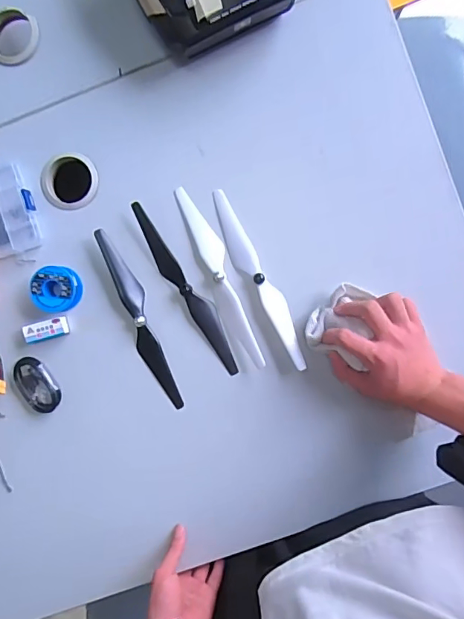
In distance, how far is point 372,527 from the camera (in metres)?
0.486

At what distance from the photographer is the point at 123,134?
56.2 centimetres

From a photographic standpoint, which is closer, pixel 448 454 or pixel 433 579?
pixel 433 579

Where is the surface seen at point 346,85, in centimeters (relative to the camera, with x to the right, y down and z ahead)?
(13.7, -26.7, 57.2)

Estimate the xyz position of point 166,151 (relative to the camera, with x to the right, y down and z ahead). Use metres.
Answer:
(-0.079, -0.190, 0.571)

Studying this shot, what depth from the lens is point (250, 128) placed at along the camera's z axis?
0.585m

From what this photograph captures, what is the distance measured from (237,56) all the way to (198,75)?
5.1cm

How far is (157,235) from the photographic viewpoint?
0.571m

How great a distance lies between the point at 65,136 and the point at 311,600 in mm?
559

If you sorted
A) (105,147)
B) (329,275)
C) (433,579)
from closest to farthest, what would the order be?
(433,579) → (105,147) → (329,275)

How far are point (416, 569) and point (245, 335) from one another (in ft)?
0.950

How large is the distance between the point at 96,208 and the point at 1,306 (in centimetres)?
17.4

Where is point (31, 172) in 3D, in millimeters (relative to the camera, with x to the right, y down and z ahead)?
(-244, -168, 578)

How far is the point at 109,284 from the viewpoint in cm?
58.3

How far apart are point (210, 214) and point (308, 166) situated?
138mm

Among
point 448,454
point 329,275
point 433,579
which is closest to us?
point 433,579

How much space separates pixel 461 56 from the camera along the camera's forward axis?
78.57 inches

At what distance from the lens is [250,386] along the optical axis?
0.593m

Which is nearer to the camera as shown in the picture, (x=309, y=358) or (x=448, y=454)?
(x=448, y=454)

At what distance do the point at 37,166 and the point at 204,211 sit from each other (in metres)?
0.211

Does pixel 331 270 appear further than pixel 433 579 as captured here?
Yes

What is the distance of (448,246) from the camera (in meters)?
0.584

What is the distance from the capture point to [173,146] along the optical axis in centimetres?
57.1
